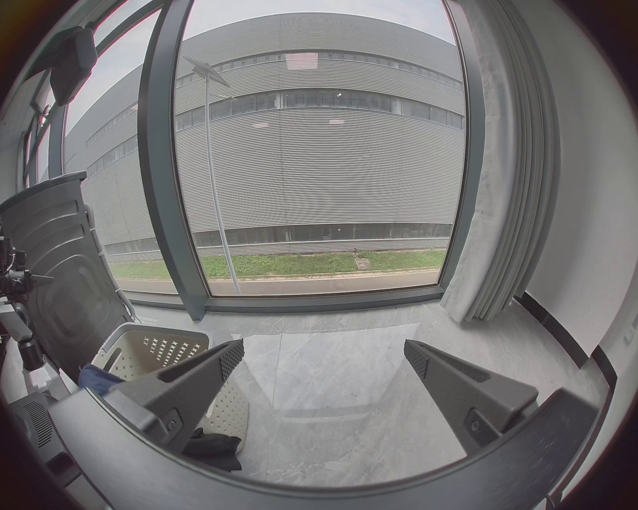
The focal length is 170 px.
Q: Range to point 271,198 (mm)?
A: Approximately 715 mm.
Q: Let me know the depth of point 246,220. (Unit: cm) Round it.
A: Approximately 75 cm.
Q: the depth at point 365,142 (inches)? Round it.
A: Approximately 25 in.
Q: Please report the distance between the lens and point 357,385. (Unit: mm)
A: Approximately 532 mm.
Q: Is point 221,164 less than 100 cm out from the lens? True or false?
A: True.
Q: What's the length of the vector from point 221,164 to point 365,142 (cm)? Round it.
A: Approximately 62 cm.
